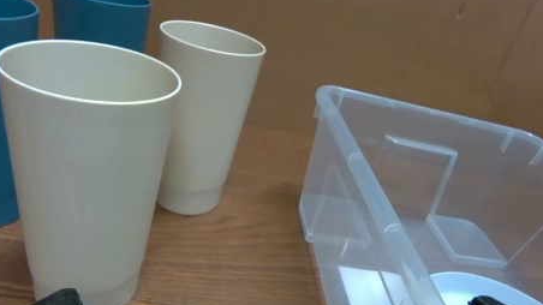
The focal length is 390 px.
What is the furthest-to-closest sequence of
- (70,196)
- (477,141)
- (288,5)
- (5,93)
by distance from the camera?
1. (288,5)
2. (477,141)
3. (70,196)
4. (5,93)

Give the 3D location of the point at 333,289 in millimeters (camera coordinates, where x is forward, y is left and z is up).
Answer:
(321, -52, -116)

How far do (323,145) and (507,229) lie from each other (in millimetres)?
268

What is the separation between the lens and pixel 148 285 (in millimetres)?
298

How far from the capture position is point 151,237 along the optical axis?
0.346 m

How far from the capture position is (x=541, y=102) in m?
0.621

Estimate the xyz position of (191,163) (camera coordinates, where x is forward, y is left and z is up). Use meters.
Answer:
(0.352, 0.072, -0.011)

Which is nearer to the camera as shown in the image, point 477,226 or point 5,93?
point 5,93

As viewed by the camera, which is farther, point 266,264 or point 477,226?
point 477,226

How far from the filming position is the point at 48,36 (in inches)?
21.97

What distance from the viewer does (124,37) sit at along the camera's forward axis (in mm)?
367

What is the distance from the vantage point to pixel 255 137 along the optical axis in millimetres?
578

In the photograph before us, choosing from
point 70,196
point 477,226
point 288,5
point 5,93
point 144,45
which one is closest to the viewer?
point 5,93

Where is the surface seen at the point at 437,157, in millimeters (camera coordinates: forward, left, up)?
(442, -190, -6)

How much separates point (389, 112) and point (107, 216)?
0.307m

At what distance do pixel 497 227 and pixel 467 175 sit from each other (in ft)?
0.250

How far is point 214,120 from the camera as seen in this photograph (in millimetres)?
332

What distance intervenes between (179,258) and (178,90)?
0.564ft

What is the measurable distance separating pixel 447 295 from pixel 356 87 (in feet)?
1.175

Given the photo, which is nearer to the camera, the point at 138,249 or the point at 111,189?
the point at 111,189

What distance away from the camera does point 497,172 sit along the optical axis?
45.7 centimetres

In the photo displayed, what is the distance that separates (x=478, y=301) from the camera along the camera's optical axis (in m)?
0.089

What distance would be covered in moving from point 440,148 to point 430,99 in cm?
20.2
